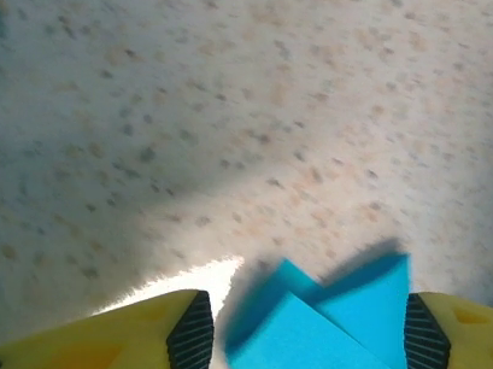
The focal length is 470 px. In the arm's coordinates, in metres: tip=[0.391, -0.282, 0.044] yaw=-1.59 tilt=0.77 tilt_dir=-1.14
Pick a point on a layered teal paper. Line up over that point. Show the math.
Layered teal paper: at (317, 361)
Going straight down, the gripper lands at: (230, 264)
Gap right in the image ≈ 0.028 m
Gap up in the image ≈ -0.037 m
Image right, in the arm's axes = (cos(yaw), sin(yaw)) = (cos(-1.59), sin(-1.59)) = (-0.019, -1.000)
Image up, in the arm's axes = (-sin(yaw), cos(yaw)) = (1.000, -0.019)
Move = gap right × image right + gap up × image up = 0.028 × (-0.019, -1.000) + (-0.037) × (1.000, -0.019) = (-0.038, -0.027) m
Goal = tip + move = (0.391, -0.282) + (-0.038, -0.027) = (0.353, -0.309) m
Length of the move = √((-0.038)² + (-0.027)²) = 0.047 m
Lined up before the move (within 0.02 m)? 0.047 ≥ 0.02, so no
